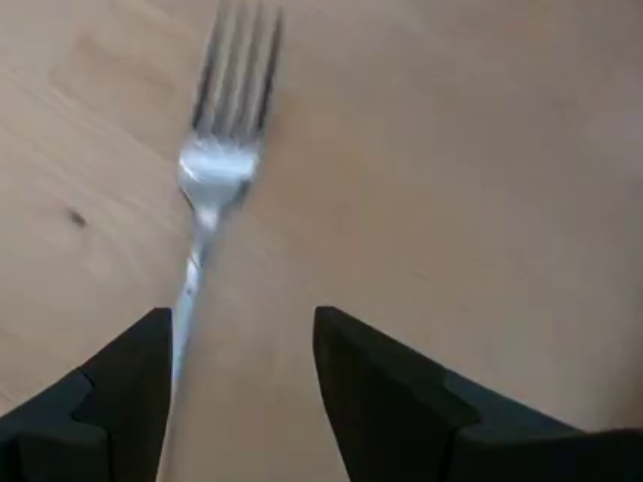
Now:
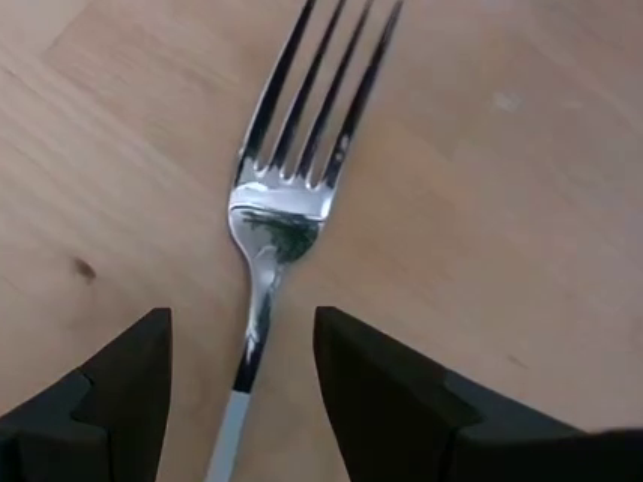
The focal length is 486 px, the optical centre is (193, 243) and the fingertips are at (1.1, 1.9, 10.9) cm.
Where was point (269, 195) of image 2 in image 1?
[208, 159]
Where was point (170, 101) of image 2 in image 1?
[137, 100]
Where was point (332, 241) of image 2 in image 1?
[259, 189]
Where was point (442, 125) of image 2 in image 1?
[342, 99]
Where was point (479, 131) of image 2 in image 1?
[374, 102]
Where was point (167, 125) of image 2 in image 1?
[134, 116]
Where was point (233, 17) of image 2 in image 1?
[182, 39]
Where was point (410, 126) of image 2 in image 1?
[316, 102]
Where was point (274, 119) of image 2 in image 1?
[207, 104]
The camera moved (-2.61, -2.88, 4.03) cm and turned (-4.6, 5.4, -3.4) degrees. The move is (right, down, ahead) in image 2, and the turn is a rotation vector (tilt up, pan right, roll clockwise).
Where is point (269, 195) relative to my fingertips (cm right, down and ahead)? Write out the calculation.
In image 1: (208, 159)
Lens distortion: small
With the camera's turn undone = (208, 159) rotated by (4.6, -5.4, 3.4) degrees = (168, 118)
Disparity in x = 168 - 269 = -101 px
Pixels from centre = 168 - 193 = -25 px
Depth = (focal length · move right - pixels from centre · move ahead) / disparity = (486 · (-2.61) - (-25) · 4.03) / (-101) = (-1268.46 - (-100.75)) / (-101) = -1167.71 / (-101) = 11.6 cm
Right of the camera = (x - centre x) · depth / focal length = (269 - 193) · 11.6 / 486 = 1.8 cm
Down from the camera = (y - centre y) · depth / focal length = (195 - 243) · 11.6 / 486 = -1.1 cm
Offset = (right, down, depth) - fingertips = (1.8, -1.1, 11.6) - (1.1, 1.9, 10.9) = (0.7, -3.0, 0.7) cm
Between the fingers? no
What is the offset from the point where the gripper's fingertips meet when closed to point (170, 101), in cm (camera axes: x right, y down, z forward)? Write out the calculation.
In image 1: (137, 100)
Lens distortion: small
With the camera's turn undone = (137, 100) rotated by (4.6, -5.4, 3.4) degrees = (98, 49)
Disparity in x = 98 - 170 = -72 px
Pixels from centre = 98 - 193 = -95 px
Depth = (focal length · move right - pixels from centre · move ahead) / disparity = (486 · (-2.61) - (-95) · 4.03) / (-72) = (-1268.46 - (-382.85)) / (-72) = -885.61 / (-72) = 12.3 cm
Right of the camera = (x - centre x) · depth / focal length = (170 - 193) · 12.3 / 486 = -0.6 cm
Down from the camera = (y - centre y) · depth / focal length = (101 - 243) · 12.3 / 486 = -3.6 cm
Offset = (right, down, depth) - fingertips = (-0.6, -3.6, 12.3) - (1.1, 1.9, 10.9) = (-1.7, -5.5, 1.4) cm
Between the fingers? no
